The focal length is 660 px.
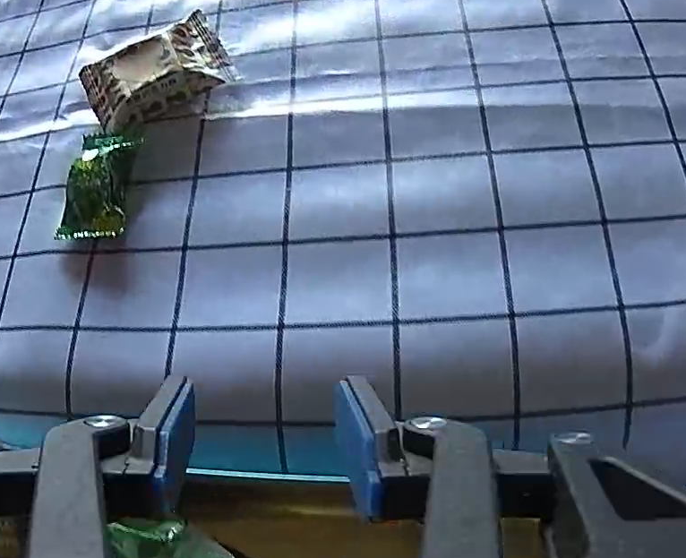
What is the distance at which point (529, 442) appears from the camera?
0.22 metres

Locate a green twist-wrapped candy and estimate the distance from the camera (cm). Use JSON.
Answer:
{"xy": [98, 189], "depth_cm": 26.4}

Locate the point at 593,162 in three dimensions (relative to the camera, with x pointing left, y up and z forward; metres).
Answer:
(-0.102, 0.045, 0.255)

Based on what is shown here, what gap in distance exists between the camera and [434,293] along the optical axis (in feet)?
0.79

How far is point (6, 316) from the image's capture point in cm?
25.9

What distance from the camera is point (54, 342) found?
9.75 inches

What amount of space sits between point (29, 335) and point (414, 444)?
0.672 feet

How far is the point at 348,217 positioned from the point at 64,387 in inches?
5.10

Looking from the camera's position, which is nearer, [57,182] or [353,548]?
[353,548]

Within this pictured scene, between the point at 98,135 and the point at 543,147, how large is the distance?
19.7 cm

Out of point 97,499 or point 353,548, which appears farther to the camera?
point 353,548

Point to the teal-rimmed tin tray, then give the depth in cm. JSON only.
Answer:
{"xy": [244, 459], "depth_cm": 23.2}

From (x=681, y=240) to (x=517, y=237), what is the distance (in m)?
0.07

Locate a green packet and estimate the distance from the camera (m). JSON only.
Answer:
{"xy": [163, 548], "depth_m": 0.212}

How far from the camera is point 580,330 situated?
0.23 meters

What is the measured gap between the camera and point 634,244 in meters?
0.24

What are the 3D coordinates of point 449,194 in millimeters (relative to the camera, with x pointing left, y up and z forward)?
(-42, 32, 258)

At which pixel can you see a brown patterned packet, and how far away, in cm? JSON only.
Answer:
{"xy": [158, 81], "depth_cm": 28.6}

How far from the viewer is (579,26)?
0.29 m

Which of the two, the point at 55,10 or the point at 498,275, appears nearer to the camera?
the point at 498,275

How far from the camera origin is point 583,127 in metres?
0.26
